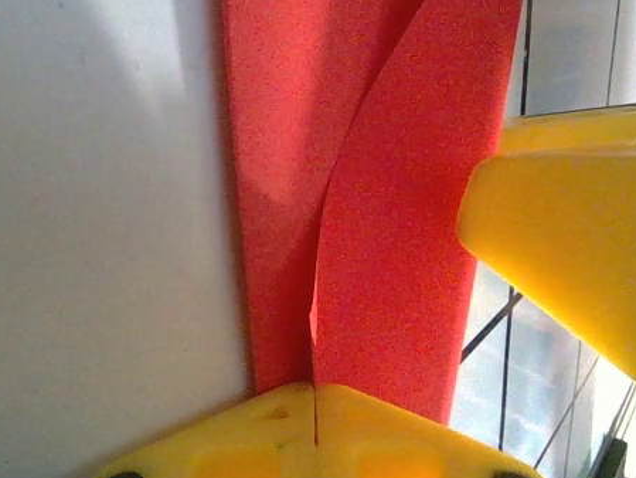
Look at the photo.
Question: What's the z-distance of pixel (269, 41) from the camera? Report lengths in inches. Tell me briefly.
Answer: From the lens, pixel (269, 41) is about 2.9 inches away.

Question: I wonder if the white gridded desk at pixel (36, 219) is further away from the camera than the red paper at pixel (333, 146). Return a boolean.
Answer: false

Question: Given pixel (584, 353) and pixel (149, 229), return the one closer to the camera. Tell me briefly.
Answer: From the camera's viewpoint, the closer of pixel (584, 353) and pixel (149, 229) is pixel (149, 229).

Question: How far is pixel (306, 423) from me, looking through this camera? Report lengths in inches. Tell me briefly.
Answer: The depth of pixel (306, 423) is 3.1 inches.

